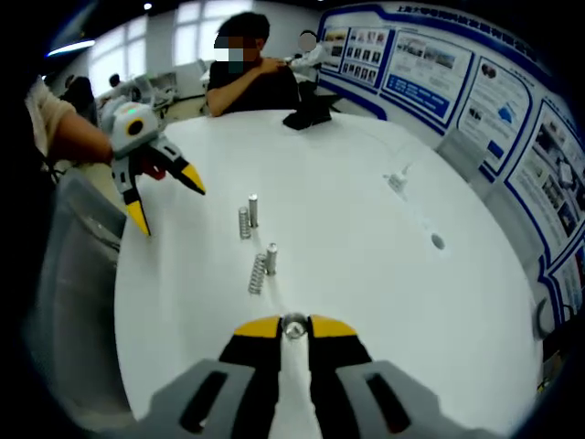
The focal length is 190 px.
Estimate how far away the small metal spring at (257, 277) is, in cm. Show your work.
Actual size ≈ 5.3 cm
Endpoints: (254, 293), (262, 253)
Size in pixels = √((262 - 254)² + (293 - 253)²) = 41 px
Depth = focal length × actual size / size in pixels = 190 × 5.3 / 41 = 24.6 cm
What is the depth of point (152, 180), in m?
0.329
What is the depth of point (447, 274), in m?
0.281
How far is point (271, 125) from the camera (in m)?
0.553
